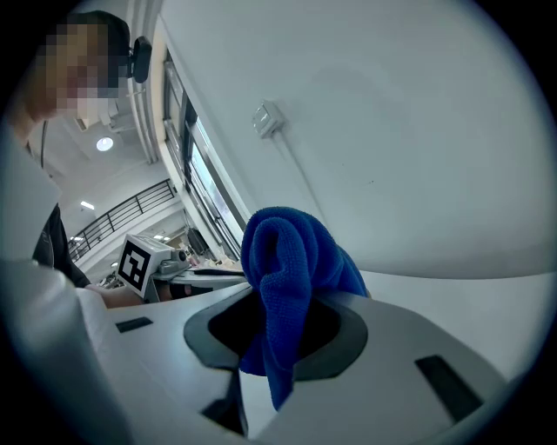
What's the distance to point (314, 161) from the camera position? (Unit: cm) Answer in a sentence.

That's 31.8 cm.

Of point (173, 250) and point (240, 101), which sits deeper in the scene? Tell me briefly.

Looks like point (240, 101).

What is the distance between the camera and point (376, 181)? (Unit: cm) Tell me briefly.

Around 23.3 cm.

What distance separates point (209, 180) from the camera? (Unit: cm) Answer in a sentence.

It's about 180.5 cm away.

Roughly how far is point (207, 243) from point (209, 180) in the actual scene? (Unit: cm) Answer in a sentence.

I get 215.2 cm.

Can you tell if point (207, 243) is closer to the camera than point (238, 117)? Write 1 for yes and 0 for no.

0

